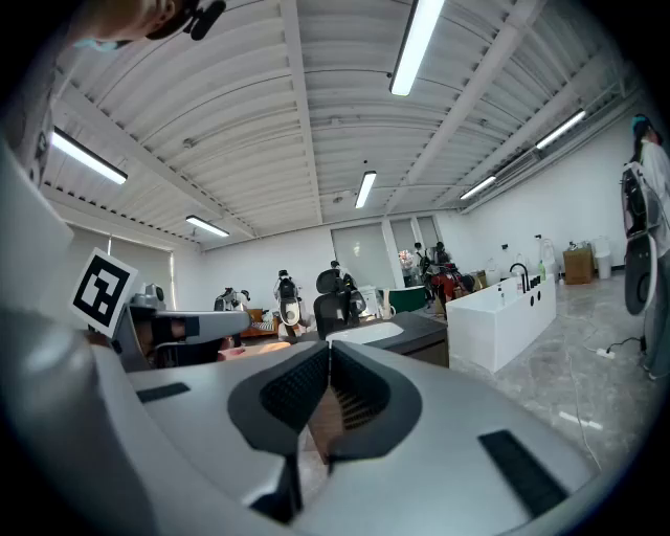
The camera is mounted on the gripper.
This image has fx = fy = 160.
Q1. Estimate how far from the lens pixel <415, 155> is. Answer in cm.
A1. About 220.9 cm.

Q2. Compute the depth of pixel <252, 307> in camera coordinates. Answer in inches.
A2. About 157.5 in.

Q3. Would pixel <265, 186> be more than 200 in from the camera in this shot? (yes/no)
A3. No.

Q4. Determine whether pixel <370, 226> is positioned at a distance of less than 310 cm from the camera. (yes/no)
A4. No.

